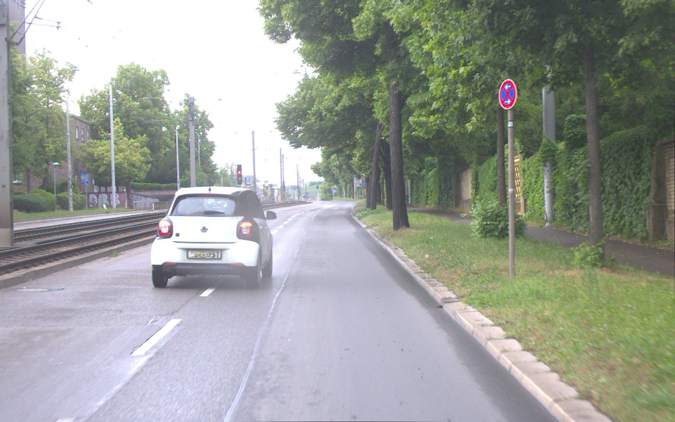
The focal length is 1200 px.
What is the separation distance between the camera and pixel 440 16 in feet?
70.6

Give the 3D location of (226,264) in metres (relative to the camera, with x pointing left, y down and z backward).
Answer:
(1.55, 0.81, -17.15)

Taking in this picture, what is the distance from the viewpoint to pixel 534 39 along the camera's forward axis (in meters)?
17.7

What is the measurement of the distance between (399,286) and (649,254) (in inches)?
280

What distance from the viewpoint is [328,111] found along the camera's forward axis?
63.2 metres

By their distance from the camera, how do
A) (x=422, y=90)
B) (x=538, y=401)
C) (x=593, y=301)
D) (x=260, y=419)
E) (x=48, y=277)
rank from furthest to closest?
1. (x=422, y=90)
2. (x=48, y=277)
3. (x=593, y=301)
4. (x=538, y=401)
5. (x=260, y=419)

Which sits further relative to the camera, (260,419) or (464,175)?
(464,175)

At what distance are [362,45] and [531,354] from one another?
84.1 ft

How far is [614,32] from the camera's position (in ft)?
55.1

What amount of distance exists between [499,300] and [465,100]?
15.7 m

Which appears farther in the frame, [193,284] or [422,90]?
[422,90]

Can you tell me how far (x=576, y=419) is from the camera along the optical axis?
7.62 meters

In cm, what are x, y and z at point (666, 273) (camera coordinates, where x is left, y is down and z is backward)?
(-504, 101, -1832)

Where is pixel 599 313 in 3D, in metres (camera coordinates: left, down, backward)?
(-2.70, 1.08, -12.30)

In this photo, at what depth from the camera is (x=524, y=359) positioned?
10.2 meters

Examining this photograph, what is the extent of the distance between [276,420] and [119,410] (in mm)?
1208

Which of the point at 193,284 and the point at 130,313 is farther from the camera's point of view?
the point at 193,284

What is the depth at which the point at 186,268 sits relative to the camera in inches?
676

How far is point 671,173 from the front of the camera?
25884 millimetres

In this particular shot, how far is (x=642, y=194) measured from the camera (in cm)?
2788

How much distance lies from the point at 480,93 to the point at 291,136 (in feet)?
152

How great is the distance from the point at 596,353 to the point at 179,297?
8.49 meters

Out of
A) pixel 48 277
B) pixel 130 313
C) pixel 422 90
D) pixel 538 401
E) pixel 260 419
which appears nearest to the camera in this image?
pixel 260 419
